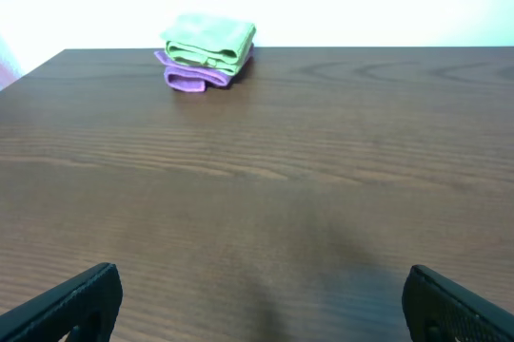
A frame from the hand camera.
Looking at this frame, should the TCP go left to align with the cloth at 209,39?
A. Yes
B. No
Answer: A
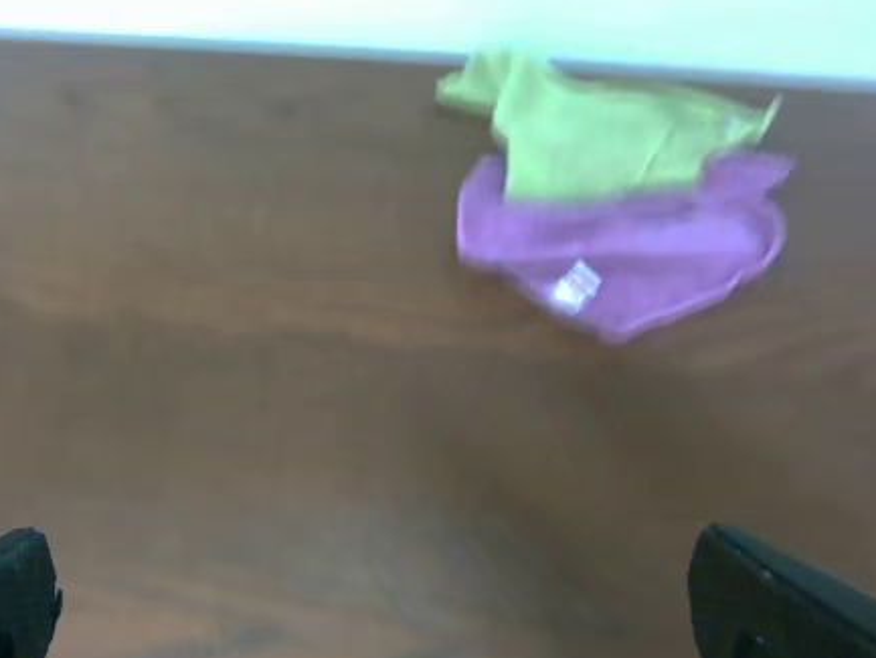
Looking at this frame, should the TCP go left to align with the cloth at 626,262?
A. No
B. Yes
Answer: A
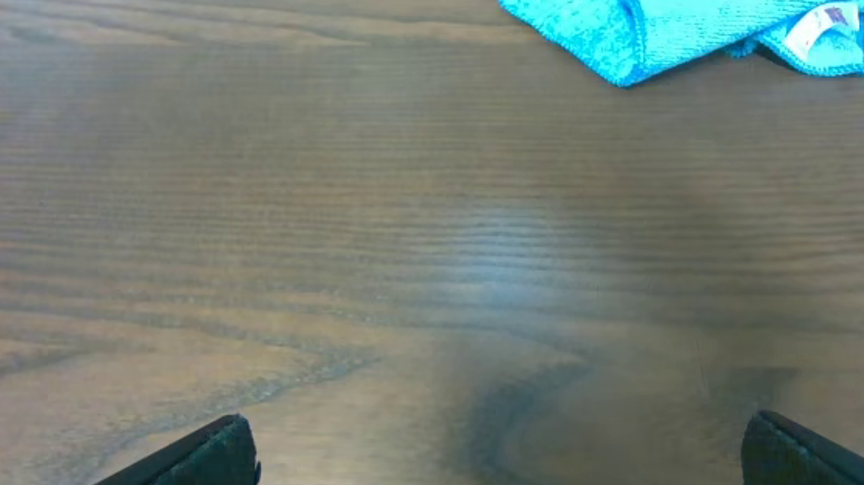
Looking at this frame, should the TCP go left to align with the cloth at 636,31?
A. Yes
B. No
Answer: B
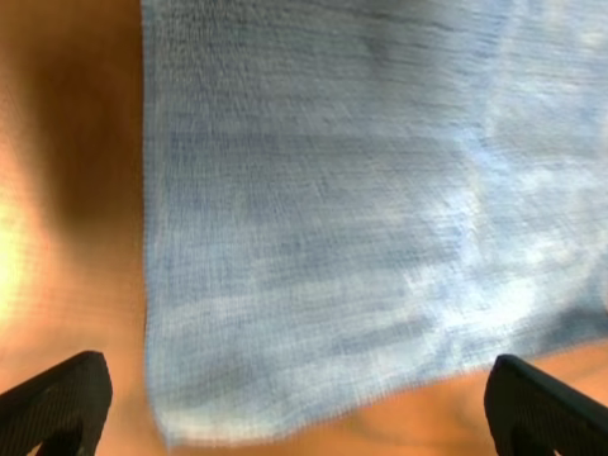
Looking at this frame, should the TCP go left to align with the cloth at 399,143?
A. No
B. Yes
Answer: A
